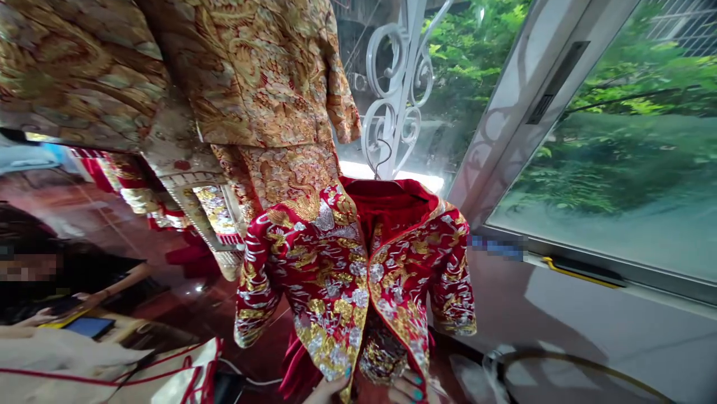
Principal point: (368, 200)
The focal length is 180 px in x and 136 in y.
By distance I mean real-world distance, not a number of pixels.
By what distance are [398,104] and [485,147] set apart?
35.7 cm

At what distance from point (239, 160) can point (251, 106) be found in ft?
0.499

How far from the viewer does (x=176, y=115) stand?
0.350 meters

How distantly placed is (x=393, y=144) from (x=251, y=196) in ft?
1.300

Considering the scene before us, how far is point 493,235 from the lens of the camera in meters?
0.662

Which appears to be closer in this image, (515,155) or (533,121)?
(533,121)

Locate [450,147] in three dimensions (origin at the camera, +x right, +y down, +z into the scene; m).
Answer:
(0.261, -0.223, 0.569)

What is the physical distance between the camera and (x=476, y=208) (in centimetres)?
63.1

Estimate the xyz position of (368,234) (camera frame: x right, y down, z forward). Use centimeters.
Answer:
(0.0, 9.1, 35.6)

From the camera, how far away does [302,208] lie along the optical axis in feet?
0.980

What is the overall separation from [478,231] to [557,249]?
0.225 metres

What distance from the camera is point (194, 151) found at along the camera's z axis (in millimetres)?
399

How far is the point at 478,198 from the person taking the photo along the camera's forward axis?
60.9 centimetres

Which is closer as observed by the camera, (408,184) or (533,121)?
(408,184)

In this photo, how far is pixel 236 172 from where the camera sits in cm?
42.6

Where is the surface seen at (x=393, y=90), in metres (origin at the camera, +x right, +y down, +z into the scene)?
(0.038, -0.218, 0.270)

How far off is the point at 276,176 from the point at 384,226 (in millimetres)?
346

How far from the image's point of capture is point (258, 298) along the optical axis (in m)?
0.369

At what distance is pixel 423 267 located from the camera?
408 millimetres

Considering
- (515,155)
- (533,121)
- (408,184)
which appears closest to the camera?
(408,184)

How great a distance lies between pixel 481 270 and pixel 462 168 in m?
0.531

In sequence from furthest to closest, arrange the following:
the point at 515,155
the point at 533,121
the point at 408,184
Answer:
the point at 515,155
the point at 533,121
the point at 408,184
